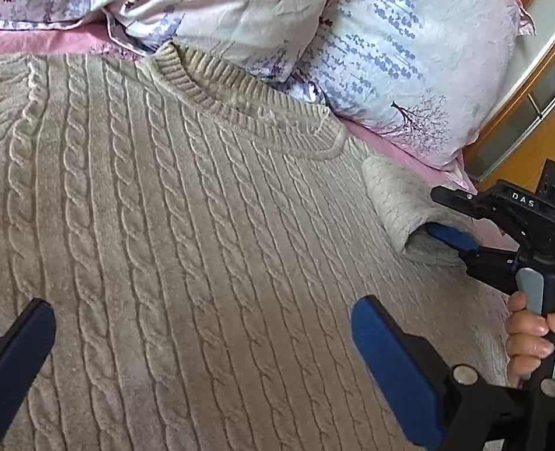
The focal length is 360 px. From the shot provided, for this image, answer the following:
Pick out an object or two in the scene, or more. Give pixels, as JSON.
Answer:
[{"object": "beige cable-knit sweater", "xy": [160, 265]}]

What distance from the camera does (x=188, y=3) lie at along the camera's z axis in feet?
0.789

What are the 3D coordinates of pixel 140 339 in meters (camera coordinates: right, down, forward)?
(-0.056, 0.049, 0.138)

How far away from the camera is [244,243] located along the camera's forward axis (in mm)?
210

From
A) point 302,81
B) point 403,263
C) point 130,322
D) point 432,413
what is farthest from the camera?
point 302,81

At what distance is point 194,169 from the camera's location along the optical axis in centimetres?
22.2

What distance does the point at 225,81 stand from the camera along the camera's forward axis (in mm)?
306

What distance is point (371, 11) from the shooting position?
1.142 ft

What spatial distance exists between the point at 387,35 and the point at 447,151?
0.730 feet

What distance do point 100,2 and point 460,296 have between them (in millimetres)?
433

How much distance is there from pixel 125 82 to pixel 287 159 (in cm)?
14.4

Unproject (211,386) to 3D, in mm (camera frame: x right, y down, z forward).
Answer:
(-26, 71, 145)

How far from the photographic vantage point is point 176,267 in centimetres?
17.1

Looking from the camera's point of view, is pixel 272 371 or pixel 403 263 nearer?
pixel 272 371

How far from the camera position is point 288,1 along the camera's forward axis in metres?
0.280

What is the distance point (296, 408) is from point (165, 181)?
146mm

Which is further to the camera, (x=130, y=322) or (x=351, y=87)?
(x=351, y=87)

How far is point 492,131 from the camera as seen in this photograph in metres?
0.809
